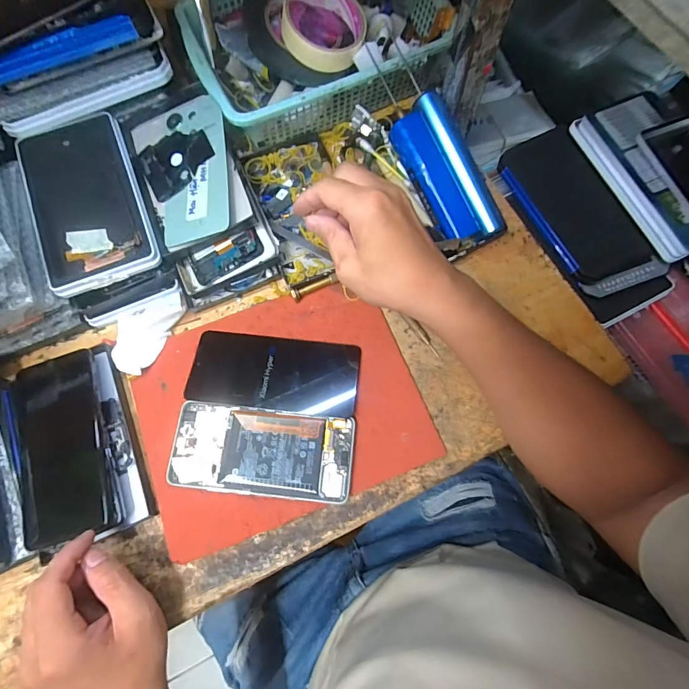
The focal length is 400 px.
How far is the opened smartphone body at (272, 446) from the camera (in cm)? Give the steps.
Opposite edges: (173, 443), (352, 462)
Real size ~ 16.0 cm
Size in pixels = sqrt((352 - 173)**2 + (462 - 443)**2) = 180 px
Depth = focal length * real size / size in pixels = 400 * 16.0 / 180 = 35.6 cm
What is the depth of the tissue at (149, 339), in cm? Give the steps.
Opposite edges: (178, 292), (127, 375)
Real size ~ 9.7 cm
Size in pixels = sqrt((178 - 127)**2 + (375 - 292)**2) = 97 px
Depth = focal length * real size / size in pixels = 400 * 9.7 / 97 = 40.0 cm
